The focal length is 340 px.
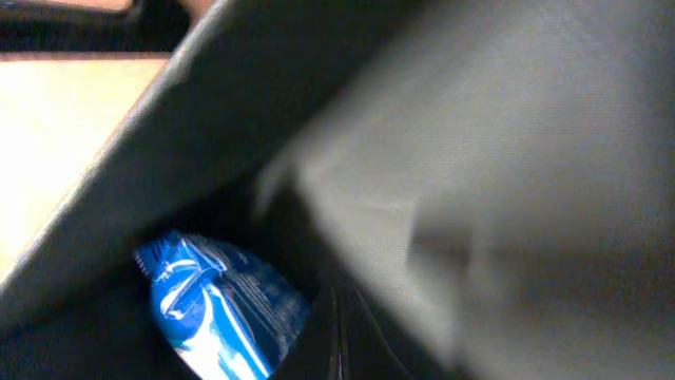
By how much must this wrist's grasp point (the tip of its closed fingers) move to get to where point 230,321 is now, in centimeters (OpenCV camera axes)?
(-3.0, 0.3, 0.3)

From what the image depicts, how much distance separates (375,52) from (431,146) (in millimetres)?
37

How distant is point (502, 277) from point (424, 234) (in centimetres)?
3.0

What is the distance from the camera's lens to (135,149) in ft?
0.223

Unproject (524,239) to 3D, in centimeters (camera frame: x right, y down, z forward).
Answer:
(6.5, 1.7, 11.6)

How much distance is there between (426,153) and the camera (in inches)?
4.76

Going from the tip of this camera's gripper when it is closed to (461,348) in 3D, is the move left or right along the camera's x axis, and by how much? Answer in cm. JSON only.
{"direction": "right", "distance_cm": 4.7}

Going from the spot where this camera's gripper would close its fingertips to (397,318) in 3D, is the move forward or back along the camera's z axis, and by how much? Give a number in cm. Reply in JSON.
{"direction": "forward", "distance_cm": 3.5}

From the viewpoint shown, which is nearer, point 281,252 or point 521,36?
point 521,36

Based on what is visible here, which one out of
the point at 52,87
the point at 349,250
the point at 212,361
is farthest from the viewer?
the point at 52,87

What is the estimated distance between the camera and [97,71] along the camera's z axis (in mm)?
154

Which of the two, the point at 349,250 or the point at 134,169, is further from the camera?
the point at 349,250

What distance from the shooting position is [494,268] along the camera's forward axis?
119mm

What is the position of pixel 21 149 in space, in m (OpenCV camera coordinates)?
(-0.159, -0.020, 0.172)

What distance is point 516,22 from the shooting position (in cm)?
10.9

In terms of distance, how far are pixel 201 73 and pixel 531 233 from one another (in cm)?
11.1

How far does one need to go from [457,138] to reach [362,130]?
0.033 m

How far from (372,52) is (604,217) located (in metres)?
0.093

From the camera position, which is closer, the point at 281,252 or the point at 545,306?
the point at 545,306

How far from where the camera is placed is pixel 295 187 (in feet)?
0.443

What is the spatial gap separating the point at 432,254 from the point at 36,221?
0.642 feet

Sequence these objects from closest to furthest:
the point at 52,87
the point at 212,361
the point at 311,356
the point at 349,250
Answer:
the point at 311,356
the point at 212,361
the point at 349,250
the point at 52,87

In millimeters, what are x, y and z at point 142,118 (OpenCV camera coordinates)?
(-35, -13, 62)

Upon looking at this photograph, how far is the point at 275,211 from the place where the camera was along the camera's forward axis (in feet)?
0.454

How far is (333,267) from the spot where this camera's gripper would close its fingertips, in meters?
0.040

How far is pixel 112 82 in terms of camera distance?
0.153 metres

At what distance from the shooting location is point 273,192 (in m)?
0.137
